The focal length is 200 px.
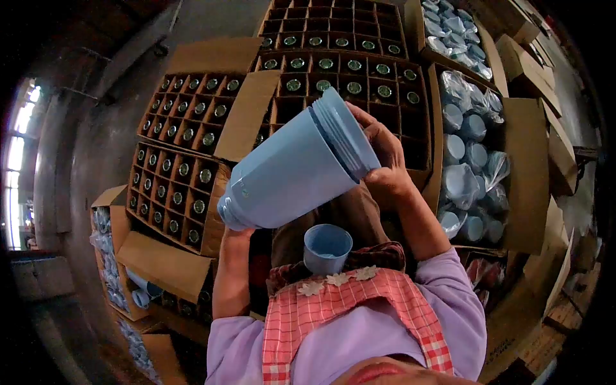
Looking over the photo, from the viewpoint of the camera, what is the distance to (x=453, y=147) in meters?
0.527

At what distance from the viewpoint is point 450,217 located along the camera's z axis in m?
0.522

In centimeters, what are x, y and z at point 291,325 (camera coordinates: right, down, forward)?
(-1.8, 17.8, 22.7)

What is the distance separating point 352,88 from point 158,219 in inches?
37.54

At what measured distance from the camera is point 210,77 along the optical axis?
2.267ft

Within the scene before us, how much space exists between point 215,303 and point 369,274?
29.6 centimetres

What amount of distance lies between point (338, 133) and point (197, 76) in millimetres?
853

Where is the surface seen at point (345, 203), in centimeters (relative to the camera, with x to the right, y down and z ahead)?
(8.5, 1.9, 40.9)

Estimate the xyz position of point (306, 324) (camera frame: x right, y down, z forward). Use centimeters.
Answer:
(0.2, 16.9, 21.9)

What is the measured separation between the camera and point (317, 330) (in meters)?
0.208

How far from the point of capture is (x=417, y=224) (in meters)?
0.308

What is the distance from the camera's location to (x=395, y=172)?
244 millimetres

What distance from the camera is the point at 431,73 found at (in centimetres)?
54.5

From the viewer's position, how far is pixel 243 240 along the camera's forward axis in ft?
1.196

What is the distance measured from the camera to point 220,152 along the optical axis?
65.3 centimetres
